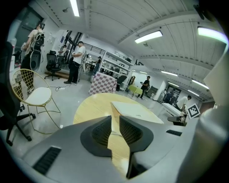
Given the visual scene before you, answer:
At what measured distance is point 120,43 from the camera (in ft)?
8.304

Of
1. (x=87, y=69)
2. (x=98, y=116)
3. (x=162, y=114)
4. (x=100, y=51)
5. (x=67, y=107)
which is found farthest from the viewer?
(x=100, y=51)

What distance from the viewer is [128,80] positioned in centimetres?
369.0

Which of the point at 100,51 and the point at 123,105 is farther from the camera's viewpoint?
the point at 100,51

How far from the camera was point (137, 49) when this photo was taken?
2821 mm

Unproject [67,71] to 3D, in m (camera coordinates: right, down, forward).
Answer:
(-2.815, -1.097, 2.511)

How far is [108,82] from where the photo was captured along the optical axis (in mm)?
1502

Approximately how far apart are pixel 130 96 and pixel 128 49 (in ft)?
10.334

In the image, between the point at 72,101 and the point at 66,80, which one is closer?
the point at 72,101

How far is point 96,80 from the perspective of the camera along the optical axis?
137.3cm

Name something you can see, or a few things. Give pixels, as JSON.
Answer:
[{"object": "bag", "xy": [134, 112]}]

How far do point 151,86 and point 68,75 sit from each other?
667.0 cm

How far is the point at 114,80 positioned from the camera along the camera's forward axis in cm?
154.2

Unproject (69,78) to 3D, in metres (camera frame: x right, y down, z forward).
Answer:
(-1.790, -0.443, 1.731)

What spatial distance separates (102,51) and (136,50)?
20.526ft

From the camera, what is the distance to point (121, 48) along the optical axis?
3.112m

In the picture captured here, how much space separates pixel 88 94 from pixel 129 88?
8.446 feet

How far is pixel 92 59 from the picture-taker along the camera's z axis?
755.0cm
